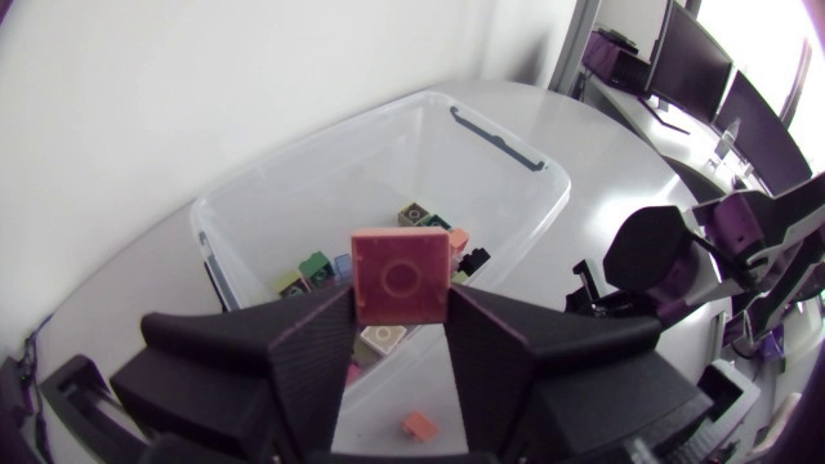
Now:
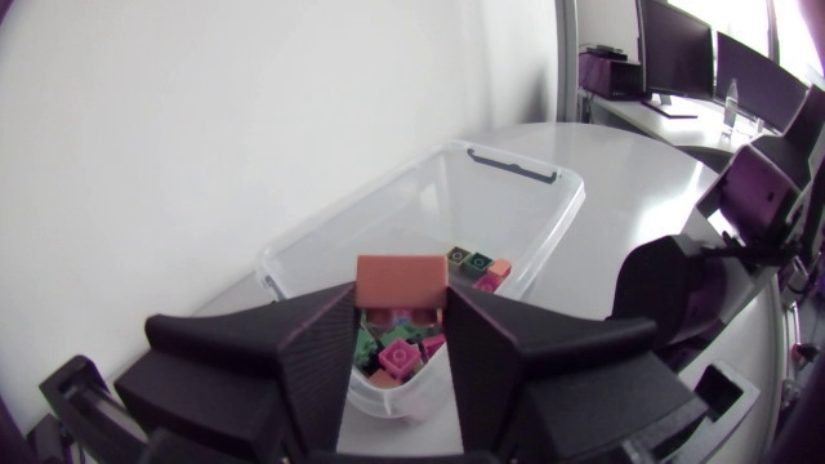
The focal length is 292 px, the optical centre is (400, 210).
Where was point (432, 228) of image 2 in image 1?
[393, 181]
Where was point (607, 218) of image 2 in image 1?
[576, 208]
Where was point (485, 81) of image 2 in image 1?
[484, 29]
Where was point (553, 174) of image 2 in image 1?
[540, 163]
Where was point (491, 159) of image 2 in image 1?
[475, 124]
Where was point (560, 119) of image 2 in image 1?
[552, 88]
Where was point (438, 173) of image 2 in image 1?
[412, 124]
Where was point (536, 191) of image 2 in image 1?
[516, 174]
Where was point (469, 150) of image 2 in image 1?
[453, 108]
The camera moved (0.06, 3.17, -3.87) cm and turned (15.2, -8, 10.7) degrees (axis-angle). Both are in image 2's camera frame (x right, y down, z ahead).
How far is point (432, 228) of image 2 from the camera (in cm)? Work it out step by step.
Match in image 1: (393, 181)
Lens distortion: small
With the camera's turn undone = (393, 181) rotated by (-15.2, 8, -10.7) degrees = (436, 257)
Parallax in y = 257 − 228 = 29 px
Pixels from centre = 257 − 210 = 47 px
Depth = (focal length × move down − pixels from centre × move ahead) ÷ parallax = (292 × 3.17 − 47 × (-3.87)) ÷ 29 = (925.64 − (-181.89)) ÷ 29 = 1107.53 ÷ 29 = 38.2 cm
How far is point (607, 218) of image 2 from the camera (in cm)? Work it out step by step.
Match in image 1: (576, 208)
Lens distortion: too large to triangulate
Depth by eye ≈ 44.4 cm
